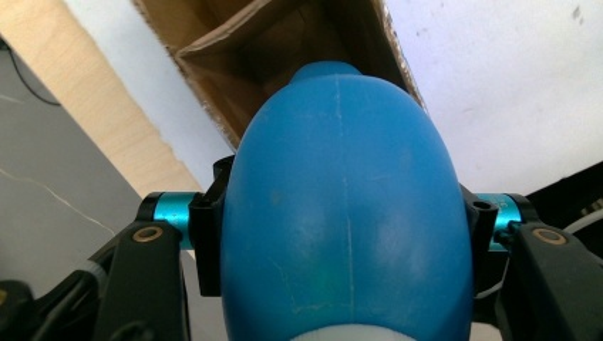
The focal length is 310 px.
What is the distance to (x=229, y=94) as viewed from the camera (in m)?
0.198

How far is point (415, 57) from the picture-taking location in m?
0.303

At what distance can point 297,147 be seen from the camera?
0.241 feet

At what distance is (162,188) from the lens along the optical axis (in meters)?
0.380

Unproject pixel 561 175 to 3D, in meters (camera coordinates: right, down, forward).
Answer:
(0.293, 0.007, 0.343)

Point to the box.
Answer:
[242, 64]

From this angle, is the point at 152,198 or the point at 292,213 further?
the point at 152,198

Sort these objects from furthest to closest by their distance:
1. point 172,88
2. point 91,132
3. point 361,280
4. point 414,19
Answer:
point 91,132
point 172,88
point 414,19
point 361,280

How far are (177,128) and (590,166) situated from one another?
0.469 metres

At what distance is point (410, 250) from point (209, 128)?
0.312 meters

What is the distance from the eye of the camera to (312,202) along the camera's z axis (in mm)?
67

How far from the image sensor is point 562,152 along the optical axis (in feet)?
1.095

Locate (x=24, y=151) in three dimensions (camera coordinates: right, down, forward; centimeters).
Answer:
(-103.1, -6.9, 114.3)

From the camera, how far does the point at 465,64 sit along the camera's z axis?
0.304m

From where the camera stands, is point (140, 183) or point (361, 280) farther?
point (140, 183)

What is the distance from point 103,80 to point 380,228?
1.247 feet

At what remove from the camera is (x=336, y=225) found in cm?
6.5

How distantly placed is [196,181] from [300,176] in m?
0.322
